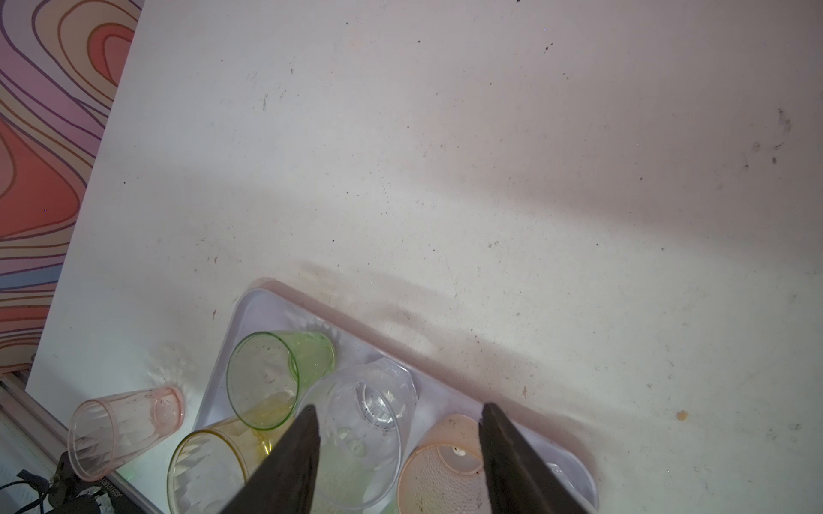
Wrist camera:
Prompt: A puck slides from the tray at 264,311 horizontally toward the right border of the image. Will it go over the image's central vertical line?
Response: yes

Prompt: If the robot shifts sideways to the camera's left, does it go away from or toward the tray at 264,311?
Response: toward

